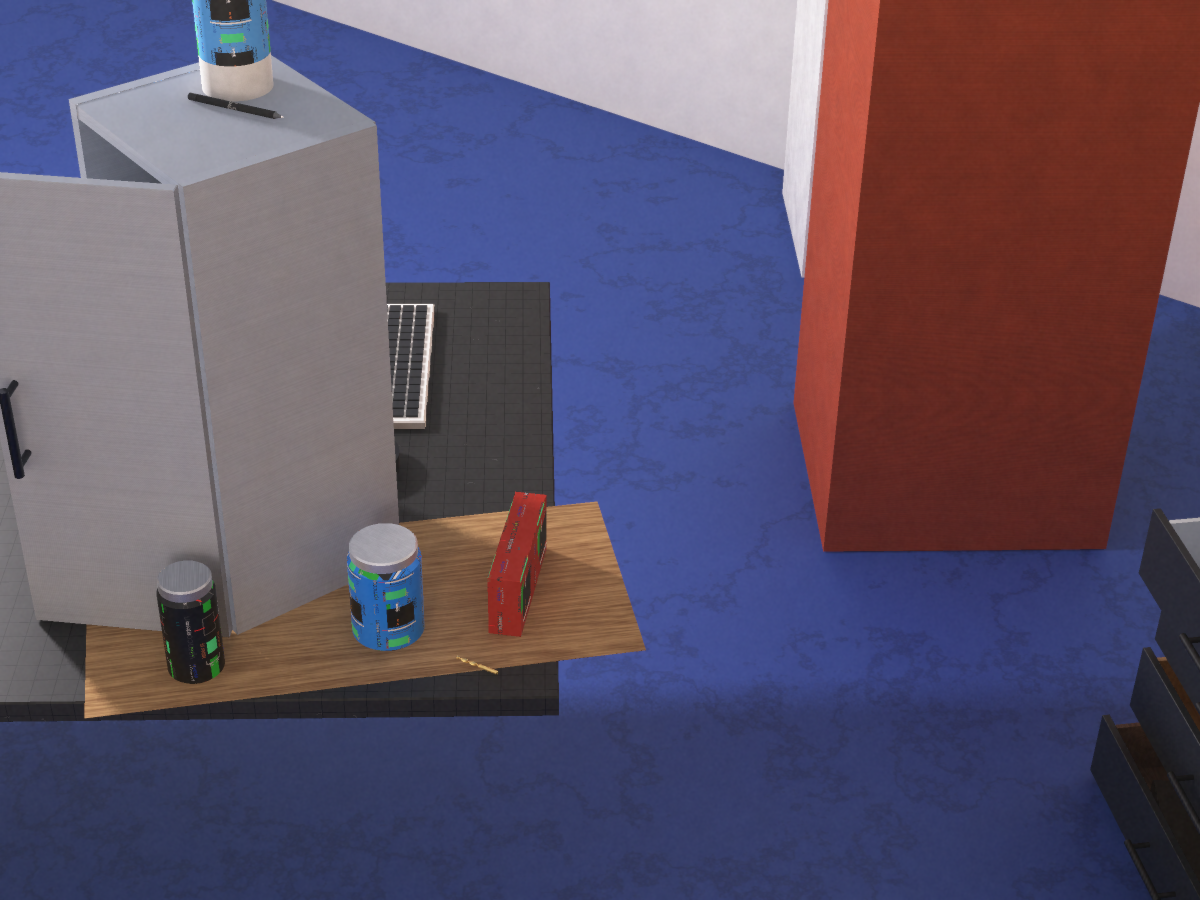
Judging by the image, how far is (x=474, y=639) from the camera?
7.398 feet

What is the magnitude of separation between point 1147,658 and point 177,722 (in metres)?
1.53

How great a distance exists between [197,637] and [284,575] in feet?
0.50

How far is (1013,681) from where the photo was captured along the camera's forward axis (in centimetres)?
328.6

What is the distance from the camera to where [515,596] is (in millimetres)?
2225

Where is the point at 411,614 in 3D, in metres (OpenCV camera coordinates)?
(-0.213, 0.186, 2.214)

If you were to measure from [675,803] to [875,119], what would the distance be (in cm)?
111.2

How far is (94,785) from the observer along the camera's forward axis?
305.7 cm

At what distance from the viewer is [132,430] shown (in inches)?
82.31

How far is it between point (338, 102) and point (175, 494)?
0.46 m

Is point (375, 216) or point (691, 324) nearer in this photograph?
point (375, 216)

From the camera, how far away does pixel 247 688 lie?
218.2cm

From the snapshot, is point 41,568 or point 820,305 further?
point 820,305

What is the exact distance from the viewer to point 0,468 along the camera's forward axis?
2513 mm

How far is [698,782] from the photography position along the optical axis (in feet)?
10.11

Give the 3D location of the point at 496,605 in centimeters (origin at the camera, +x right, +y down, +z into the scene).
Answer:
(-11.8, 17.8, 223.7)

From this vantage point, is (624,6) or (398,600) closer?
(398,600)

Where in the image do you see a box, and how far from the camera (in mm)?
(517, 564), 2236 mm
